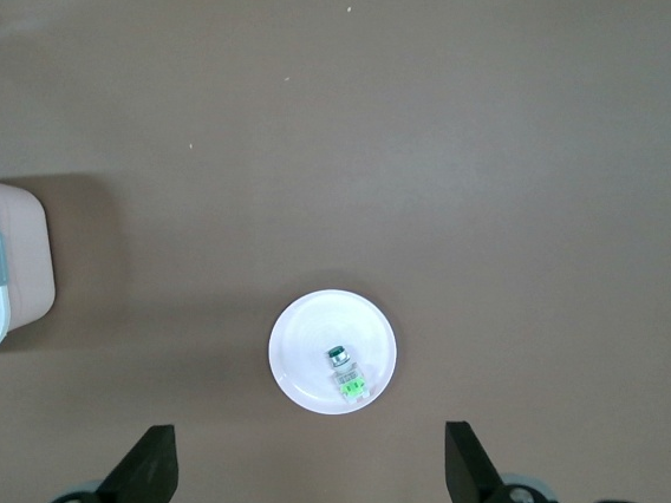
More than 1200 millimeters between the camera and the surface at column 391, row 276? Answer in JSON.
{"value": false}
please estimate depth for the pink plate @ column 304, row 333
Use millimetres. Roughly is fine. Answer in JSON.
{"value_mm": 667}
Estimate the real-world distance between the pink plate @ column 304, row 333 and the surface at column 26, row 227. Use millimetres. Roughly is fine. Answer in JSON.
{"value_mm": 403}
Please tell me the depth of the surface at column 481, row 148 as seen from the camera. Use millimetres. Roughly is fine. Answer in JSON.
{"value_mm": 648}
Next: the surface at column 149, row 478 or the surface at column 404, row 137, which is closer to the camera? Answer in JSON.
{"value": "surface at column 149, row 478"}
Determine the distance from the surface at column 518, row 359 to the surface at column 149, row 478. Use millimetres. Roughly is fine. Answer in JSON.
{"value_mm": 635}
What's the distance to the surface at column 518, row 359 from the camera position? Use millimetres. Roughly is fine. Answer in JSON.
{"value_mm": 665}
